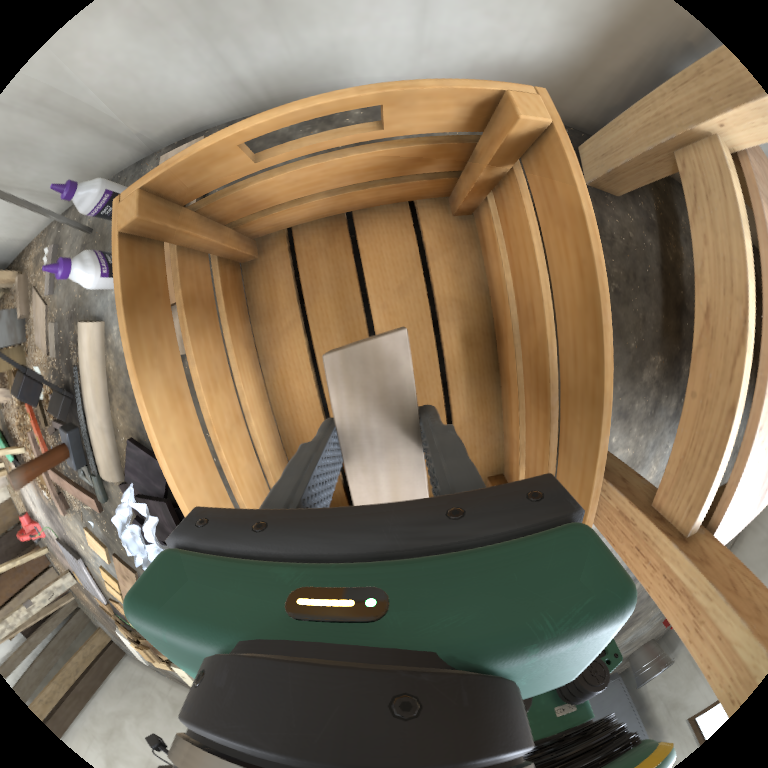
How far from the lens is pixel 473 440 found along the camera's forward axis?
1.160 ft

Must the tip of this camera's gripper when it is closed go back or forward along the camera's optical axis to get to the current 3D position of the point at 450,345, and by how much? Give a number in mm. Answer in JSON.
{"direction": "forward", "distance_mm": 143}

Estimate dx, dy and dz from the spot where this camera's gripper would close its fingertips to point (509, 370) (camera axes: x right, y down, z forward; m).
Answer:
(0.137, -0.043, 0.108)

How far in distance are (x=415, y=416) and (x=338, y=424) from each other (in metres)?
0.04

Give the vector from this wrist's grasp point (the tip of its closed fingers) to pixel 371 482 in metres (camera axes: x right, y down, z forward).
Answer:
(-0.006, 0.032, -0.011)

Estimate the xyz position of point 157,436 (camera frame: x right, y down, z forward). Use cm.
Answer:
(-15.3, 3.5, 15.2)

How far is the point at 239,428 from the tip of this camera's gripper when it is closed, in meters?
0.16

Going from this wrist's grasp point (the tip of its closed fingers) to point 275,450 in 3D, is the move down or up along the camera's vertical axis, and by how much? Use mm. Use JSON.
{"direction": "down", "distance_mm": 53}

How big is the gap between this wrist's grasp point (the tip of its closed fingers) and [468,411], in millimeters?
193

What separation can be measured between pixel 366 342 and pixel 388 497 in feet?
0.32

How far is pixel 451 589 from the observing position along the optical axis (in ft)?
0.13

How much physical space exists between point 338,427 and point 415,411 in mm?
45

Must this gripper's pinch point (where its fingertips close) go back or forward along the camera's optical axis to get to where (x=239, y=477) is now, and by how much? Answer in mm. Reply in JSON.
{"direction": "forward", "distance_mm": 59}

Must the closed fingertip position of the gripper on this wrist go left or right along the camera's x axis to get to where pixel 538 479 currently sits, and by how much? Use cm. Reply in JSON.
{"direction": "right", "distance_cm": 4.3}

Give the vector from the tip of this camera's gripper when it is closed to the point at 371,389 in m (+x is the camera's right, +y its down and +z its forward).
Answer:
(-0.005, -0.026, -0.025)

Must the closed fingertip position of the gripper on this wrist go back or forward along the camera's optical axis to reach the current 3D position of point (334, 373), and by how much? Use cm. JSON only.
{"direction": "back", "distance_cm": 2.6}

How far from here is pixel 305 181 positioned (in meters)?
0.19

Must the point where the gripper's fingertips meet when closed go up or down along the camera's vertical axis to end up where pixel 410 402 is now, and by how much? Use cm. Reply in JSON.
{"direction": "up", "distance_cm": 1.8}

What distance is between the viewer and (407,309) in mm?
318

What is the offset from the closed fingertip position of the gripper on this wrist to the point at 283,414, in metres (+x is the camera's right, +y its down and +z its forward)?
(-0.125, 0.010, 0.168)
